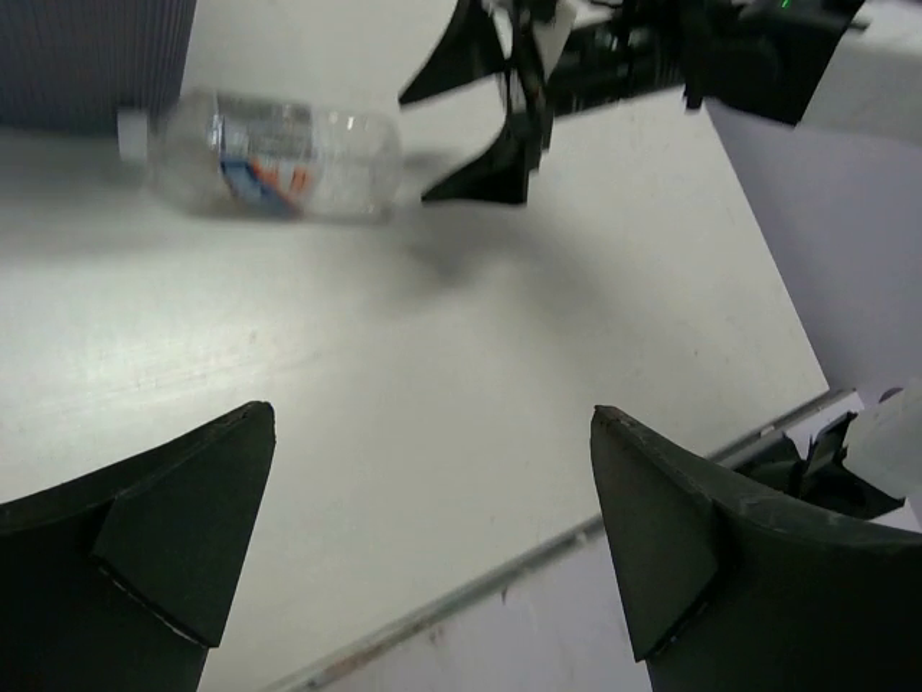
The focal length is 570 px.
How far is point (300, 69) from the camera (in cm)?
49.2
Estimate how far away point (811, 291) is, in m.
0.77
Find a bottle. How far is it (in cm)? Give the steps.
Pixel: (274, 150)
Opposite edges: (152, 144), (402, 169)
Size in pixels = √((402 - 152)² + (169 - 144)²) = 251 px
Real size ≈ 18.6 cm
Distance from the camera = focal length × real size / size in pixels = 570 × 18.6 / 251 = 42.2 cm
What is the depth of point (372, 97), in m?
0.52
